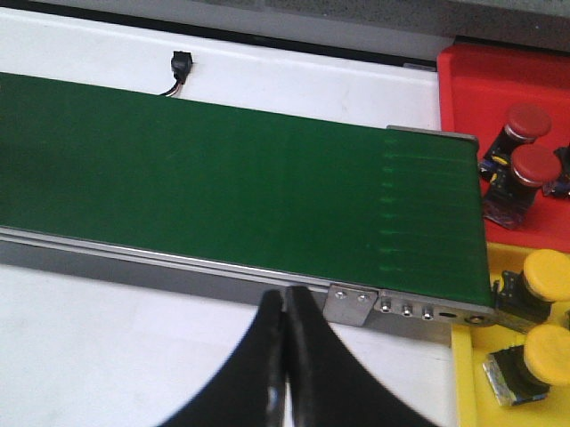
- If the arm slides the green conveyor belt located at (339, 202) to the right in the image, does that move it away from or toward the yellow button located at (547, 346)?
- toward
- Suppose the green conveyor belt located at (339, 202) gets towed away from the yellow button located at (547, 346). Which side of the green conveyor belt located at (339, 202) is at the back, right or left?
- right
- Assuming grippers parked at each side edge of the image and the closer one picks things up, will the right gripper pick up the red button located at (529, 120)?
- yes
- With x increasing rightward, is the step dx from the image centre to the red button located at (529, 120) positive?
- yes
